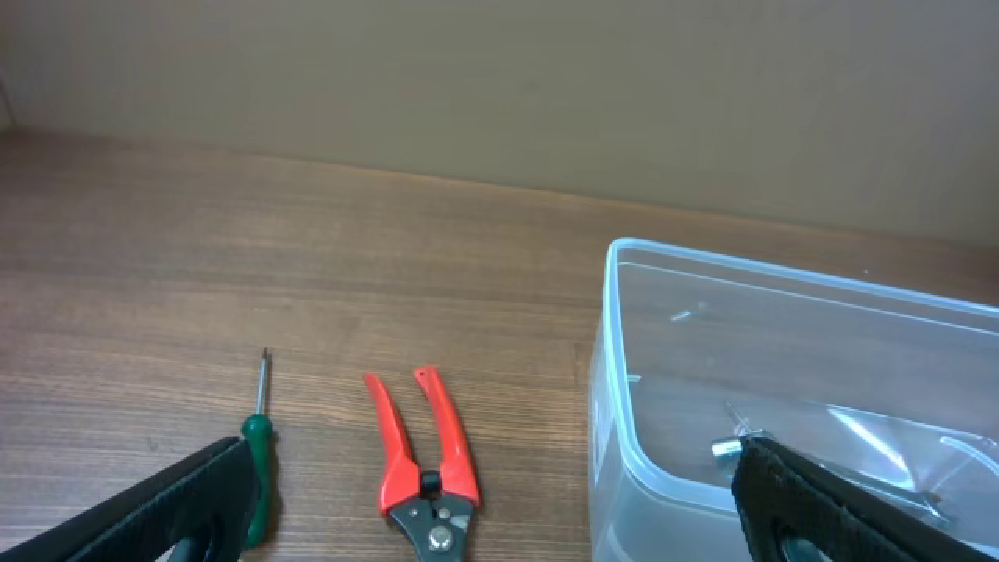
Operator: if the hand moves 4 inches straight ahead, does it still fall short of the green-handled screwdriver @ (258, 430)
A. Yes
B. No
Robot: A.
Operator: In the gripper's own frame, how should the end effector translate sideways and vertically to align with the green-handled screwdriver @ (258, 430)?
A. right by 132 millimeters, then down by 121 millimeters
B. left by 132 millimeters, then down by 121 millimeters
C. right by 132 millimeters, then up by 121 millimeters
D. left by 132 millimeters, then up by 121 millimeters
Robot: B.
